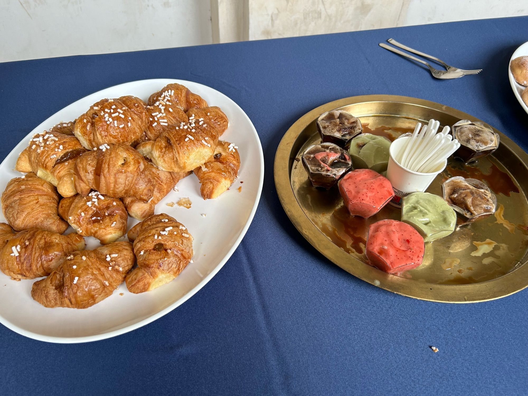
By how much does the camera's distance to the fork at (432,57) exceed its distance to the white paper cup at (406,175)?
9.6 inches.
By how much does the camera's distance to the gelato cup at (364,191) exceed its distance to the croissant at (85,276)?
2.5 inches.
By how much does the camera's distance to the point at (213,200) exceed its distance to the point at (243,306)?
2.9 inches.
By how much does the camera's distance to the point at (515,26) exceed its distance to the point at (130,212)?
12.1 inches.
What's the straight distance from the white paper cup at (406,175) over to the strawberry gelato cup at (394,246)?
3.5 inches.
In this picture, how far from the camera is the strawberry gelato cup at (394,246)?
16.1 inches.
